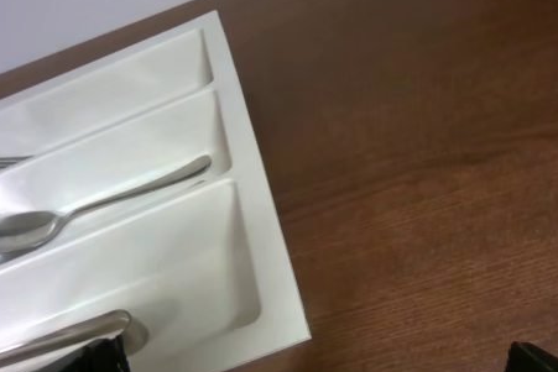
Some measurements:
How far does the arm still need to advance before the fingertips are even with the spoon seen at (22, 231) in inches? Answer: 7.9 inches
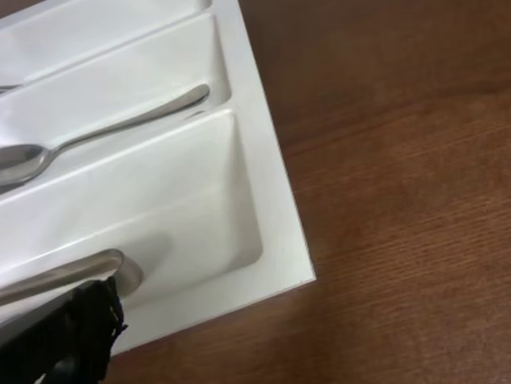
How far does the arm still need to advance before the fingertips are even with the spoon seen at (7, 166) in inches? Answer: 7.9 inches
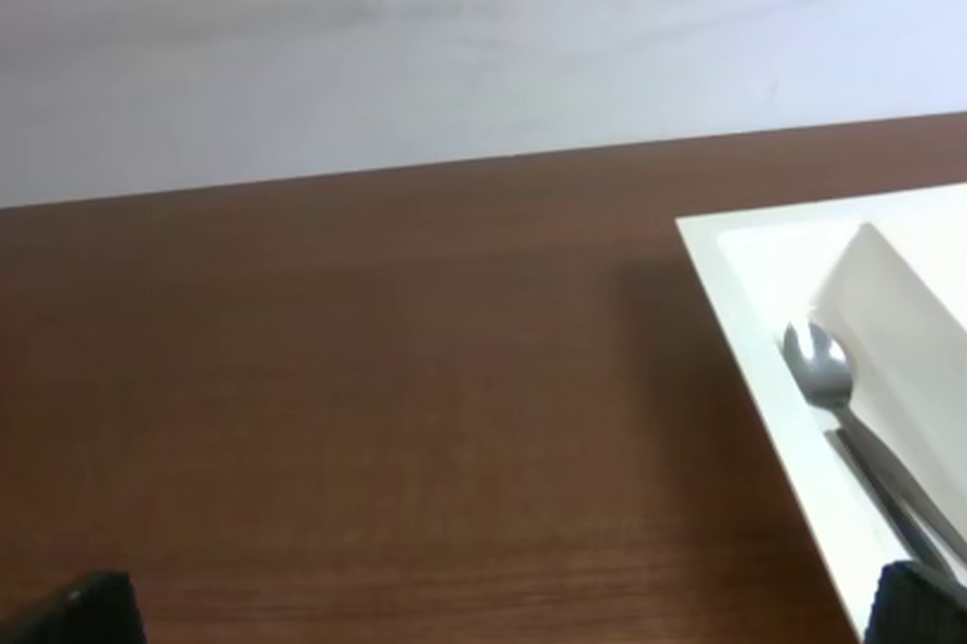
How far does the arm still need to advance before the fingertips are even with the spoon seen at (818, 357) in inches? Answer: 9.3 inches
